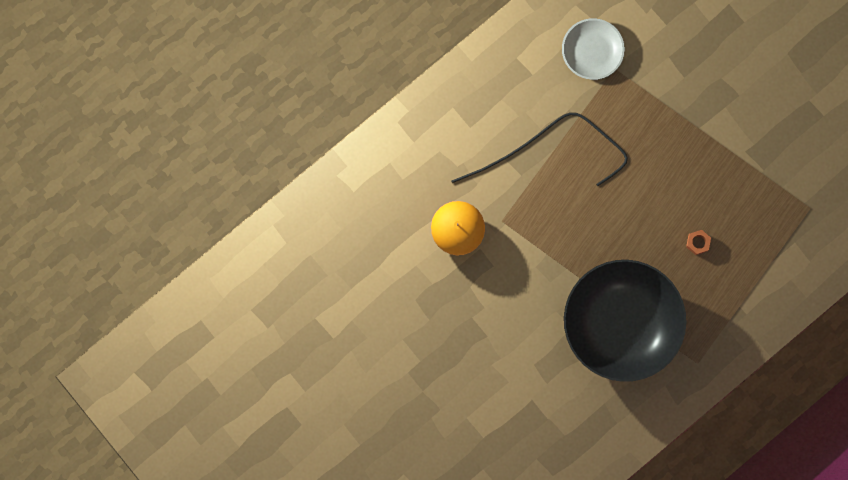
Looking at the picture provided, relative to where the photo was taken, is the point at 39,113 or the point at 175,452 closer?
the point at 175,452

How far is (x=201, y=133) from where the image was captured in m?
3.666

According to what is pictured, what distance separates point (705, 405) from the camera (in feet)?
8.659

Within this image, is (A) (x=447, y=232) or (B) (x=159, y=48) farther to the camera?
(B) (x=159, y=48)

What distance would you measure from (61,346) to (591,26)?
1.452 metres

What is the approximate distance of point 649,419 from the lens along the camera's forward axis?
2.639 meters

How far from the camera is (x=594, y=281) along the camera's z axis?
2.638m

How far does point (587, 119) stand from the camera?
2691 millimetres

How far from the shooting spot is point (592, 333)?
2650 millimetres

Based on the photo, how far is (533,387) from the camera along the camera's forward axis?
2.650 metres

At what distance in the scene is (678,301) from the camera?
2.608 metres

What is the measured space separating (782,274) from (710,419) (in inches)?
37.61

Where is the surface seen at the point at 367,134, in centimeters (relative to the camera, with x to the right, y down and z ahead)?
(-8.6, -16.0, 270.5)

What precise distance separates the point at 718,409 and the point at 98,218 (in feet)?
4.307

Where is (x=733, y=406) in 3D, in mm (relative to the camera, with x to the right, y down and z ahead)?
(618, 332, 3565)

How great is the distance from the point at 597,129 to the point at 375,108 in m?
1.042
